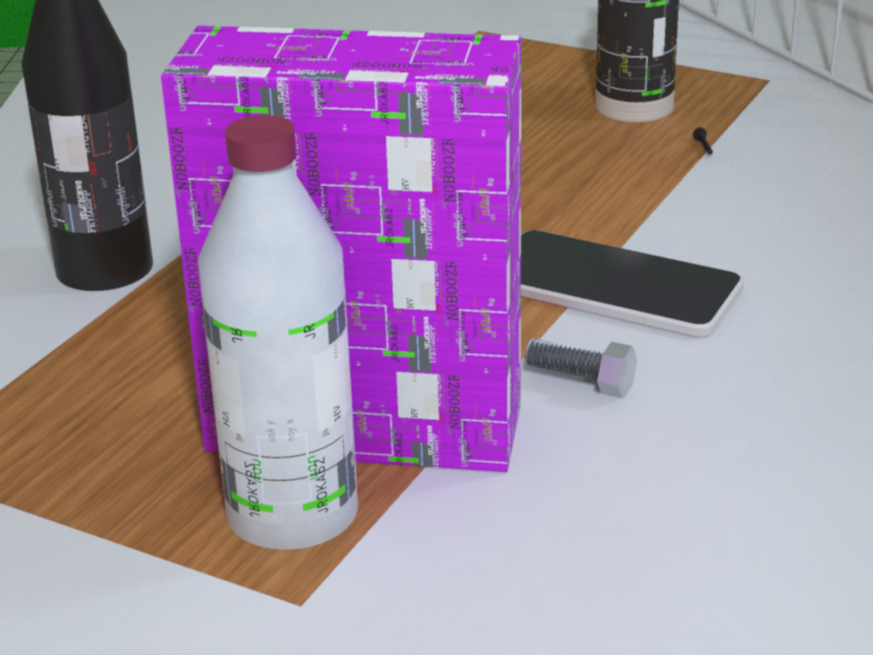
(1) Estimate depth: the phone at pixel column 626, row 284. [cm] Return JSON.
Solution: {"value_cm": 100.0}
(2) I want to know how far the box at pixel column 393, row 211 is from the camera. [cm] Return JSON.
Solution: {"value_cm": 78.8}
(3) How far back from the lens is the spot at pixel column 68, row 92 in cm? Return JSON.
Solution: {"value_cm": 95.8}
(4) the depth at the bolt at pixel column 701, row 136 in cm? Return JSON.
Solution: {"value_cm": 117.5}
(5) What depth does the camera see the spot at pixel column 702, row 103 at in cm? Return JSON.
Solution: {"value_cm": 123.9}
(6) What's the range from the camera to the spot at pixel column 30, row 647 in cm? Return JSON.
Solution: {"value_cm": 75.5}
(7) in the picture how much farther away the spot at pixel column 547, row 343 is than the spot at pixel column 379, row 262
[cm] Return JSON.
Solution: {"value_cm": 12.1}
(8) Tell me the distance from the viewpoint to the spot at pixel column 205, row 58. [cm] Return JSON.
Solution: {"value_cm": 78.4}
